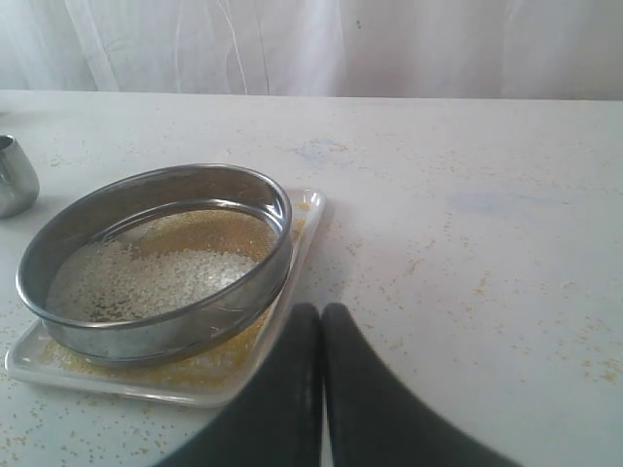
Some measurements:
Operator: What depth would a depth sensor at the camera report for the spot at (83, 123), in centimetres? A rough figure will do. Say it as you would aloud.
Robot: seventy-seven centimetres
Operator: How far away from the viewer does the spot at (237, 95) sit, in centimetres? A rough figure will do. Say it as you would aloud.
Robot: eighty centimetres
Operator: What's the distance between the spot at (284, 89) and the spot at (351, 231), in centimetres? A rough figure will do. Say it as you would aloud.
Robot: forty-six centimetres
Operator: Could you figure out which of the spot at (295, 320) and the spot at (152, 188) is farther away?
Robot: the spot at (152, 188)
Operator: Looking at this photo, what's the depth of the spot at (284, 89), in centimetres? A rough figure will do. Say it as you would aloud.
Robot: eighty-three centimetres
Operator: Measure the spot at (350, 118) to the spot at (83, 123), straight line. Give it in centimetres. A rough figure will do. Say it as you would aloud.
Robot: forty-three centimetres
Operator: Of the two, the spot at (350, 118) and the spot at (351, 231), which is closest to the camera?
Robot: the spot at (351, 231)
Operator: Now find how far the spot at (152, 188) is from the spot at (295, 320). Give it in centimetres. A rough figure will do. Say it as you would aloud.
Robot: thirty-eight centimetres
